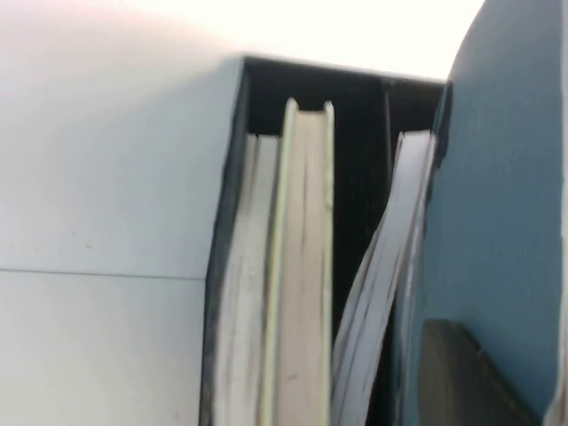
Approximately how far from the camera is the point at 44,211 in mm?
473

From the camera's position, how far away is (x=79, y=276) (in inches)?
20.54

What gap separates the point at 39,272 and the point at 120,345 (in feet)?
0.352

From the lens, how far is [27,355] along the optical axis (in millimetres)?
469

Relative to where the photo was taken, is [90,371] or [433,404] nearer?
[433,404]

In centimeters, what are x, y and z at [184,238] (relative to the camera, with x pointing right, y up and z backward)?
(-8.7, -1.7, -48.5)

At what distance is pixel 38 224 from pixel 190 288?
153 millimetres

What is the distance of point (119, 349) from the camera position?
1.614 feet

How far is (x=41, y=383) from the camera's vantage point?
0.458m

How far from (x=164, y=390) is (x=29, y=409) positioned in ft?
0.358

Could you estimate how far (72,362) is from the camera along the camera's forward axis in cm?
47.5

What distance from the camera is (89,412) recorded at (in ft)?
1.488

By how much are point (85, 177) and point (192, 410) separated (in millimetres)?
221

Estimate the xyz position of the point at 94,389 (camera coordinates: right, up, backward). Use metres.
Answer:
(-0.160, -0.146, -0.466)

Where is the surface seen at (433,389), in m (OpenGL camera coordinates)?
(0.028, -0.031, -0.098)

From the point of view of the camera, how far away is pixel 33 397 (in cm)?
45.0

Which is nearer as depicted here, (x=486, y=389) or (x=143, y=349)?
(x=486, y=389)

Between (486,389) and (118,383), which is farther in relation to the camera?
(118,383)

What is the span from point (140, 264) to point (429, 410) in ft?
1.455

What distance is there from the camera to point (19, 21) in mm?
364

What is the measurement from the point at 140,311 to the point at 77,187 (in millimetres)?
138
